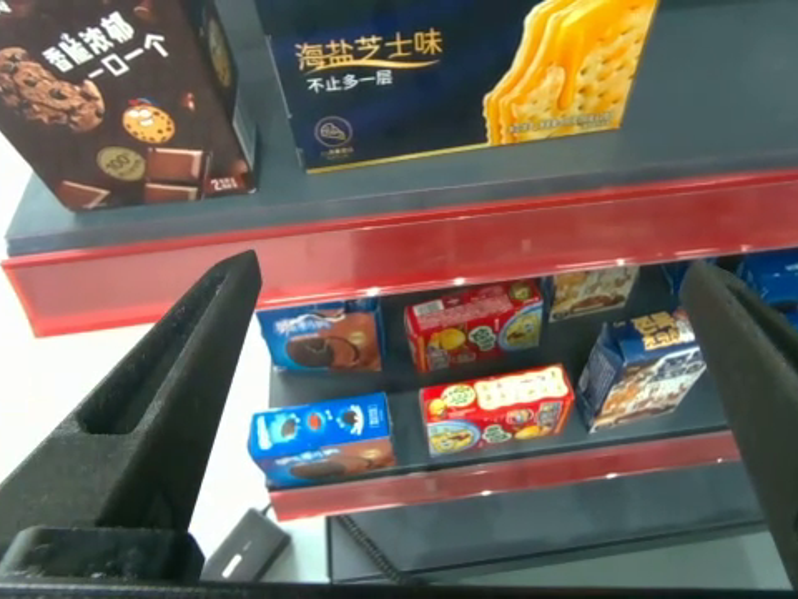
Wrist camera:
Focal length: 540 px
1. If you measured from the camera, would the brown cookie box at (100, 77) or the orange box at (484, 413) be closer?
brown cookie box
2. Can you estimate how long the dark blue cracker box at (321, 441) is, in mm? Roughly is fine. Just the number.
128
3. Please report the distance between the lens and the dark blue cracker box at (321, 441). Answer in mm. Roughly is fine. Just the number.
487
